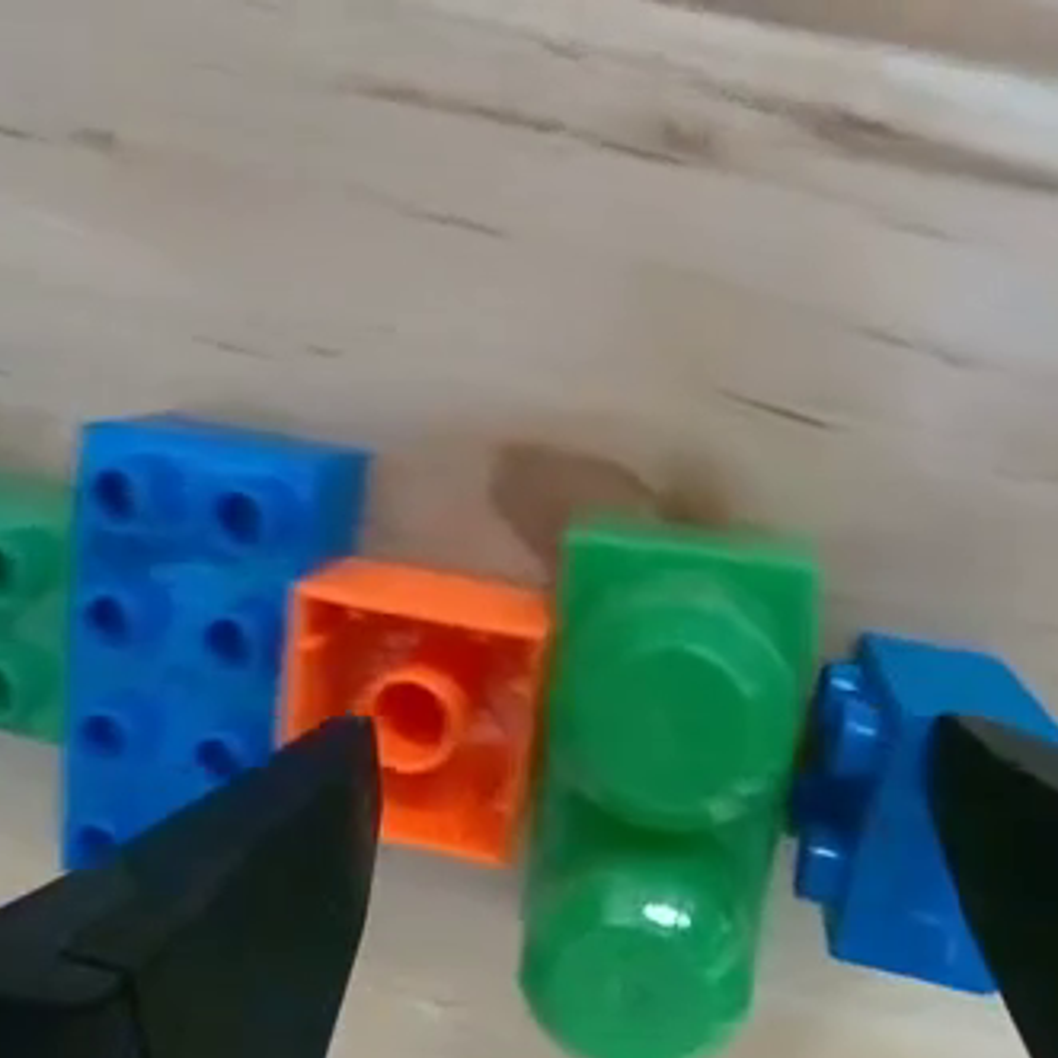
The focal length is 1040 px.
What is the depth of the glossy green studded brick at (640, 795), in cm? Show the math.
True size ≈ 3.1 cm
Edge pixels: (536, 784), (787, 812)
Size in pixels = √((787 - 536)² + (812 - 784)²) = 253 px
Depth = focal length × true size / size in pixels = 1040 × 3.1 / 253 = 12.7 cm
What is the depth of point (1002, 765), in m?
0.092
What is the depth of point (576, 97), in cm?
13.4
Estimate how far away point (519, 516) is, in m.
0.147
